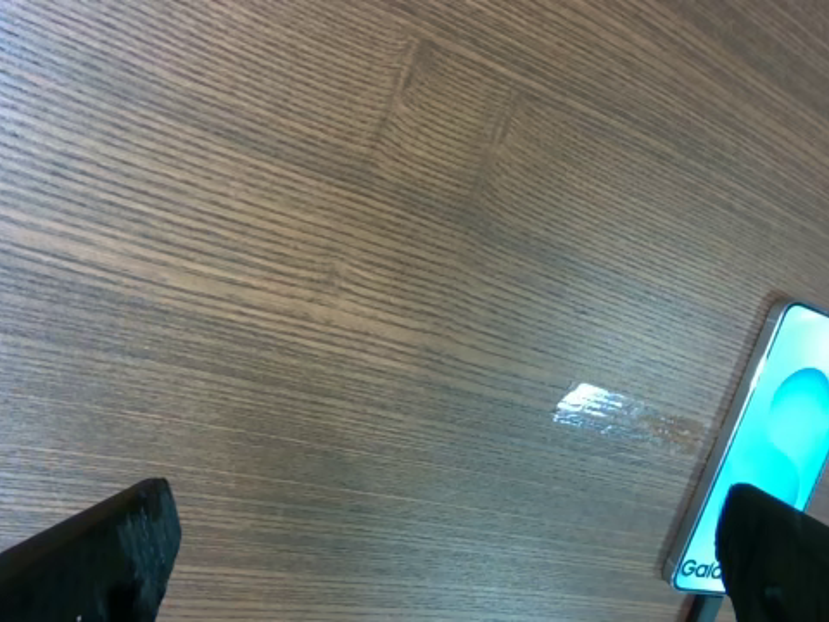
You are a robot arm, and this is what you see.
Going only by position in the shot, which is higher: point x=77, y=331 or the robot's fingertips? point x=77, y=331
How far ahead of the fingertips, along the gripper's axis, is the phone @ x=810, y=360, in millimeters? 151 mm
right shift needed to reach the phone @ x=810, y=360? yep
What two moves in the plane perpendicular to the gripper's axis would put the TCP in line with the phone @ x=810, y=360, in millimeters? right: 164 mm; down: 61 mm
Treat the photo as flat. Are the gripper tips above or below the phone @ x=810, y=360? below
